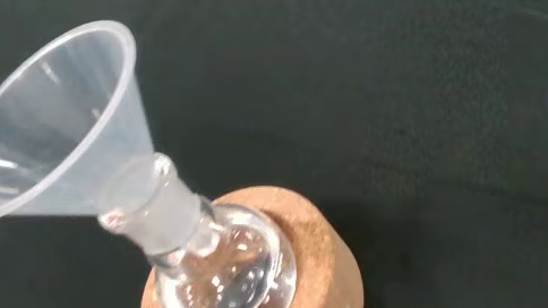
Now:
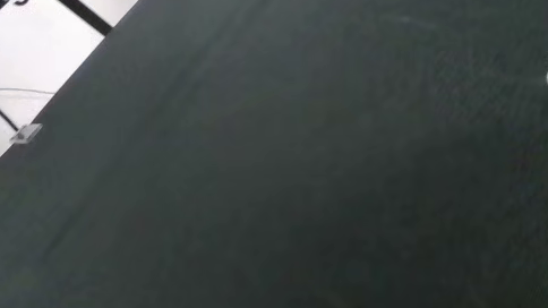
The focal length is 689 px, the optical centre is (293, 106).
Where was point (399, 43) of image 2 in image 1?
out of view
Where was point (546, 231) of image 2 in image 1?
[522, 97]
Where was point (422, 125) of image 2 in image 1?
[435, 25]
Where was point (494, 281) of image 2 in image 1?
[490, 122]
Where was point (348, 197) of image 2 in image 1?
[381, 67]
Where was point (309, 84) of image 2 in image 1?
out of view
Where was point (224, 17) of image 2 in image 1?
out of view
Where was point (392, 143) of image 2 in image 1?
[412, 35]
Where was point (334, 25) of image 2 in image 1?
out of view
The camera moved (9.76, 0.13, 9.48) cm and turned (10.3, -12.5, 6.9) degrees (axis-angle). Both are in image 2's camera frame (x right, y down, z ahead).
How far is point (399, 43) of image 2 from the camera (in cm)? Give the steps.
Match in image 1: out of view, so can't triangulate
Depth by eye: about 26.8 cm
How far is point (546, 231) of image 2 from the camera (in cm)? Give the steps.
Match in image 1: (522, 97)
Lens distortion: small
Corrected for the turn = (522, 97) rotated by (-10.3, 12.5, -6.9) degrees = (714, 187)
Parallax in x = 714 - 546 = 168 px
Pixels from centre = 714 - 293 = 421 px
Depth = (focal length * move right - pixels from centre * move ahead) / parallax = (689 * 9.76 - 421 * 9.48) / 168 = (6724.64 - 3991.08) / 168 = 2733.56 / 168 = 16.3 cm
